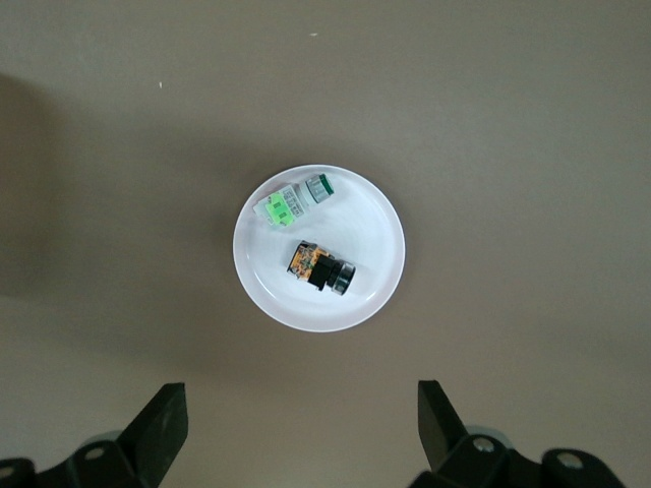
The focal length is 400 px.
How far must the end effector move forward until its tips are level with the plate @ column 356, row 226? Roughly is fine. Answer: 0.27 m.
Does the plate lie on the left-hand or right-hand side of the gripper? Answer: Right.
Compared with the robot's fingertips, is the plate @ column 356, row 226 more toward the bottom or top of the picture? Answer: Top.
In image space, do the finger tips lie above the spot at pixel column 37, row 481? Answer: Yes.
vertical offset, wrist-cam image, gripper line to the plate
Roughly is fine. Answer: Up by 0.05 m.
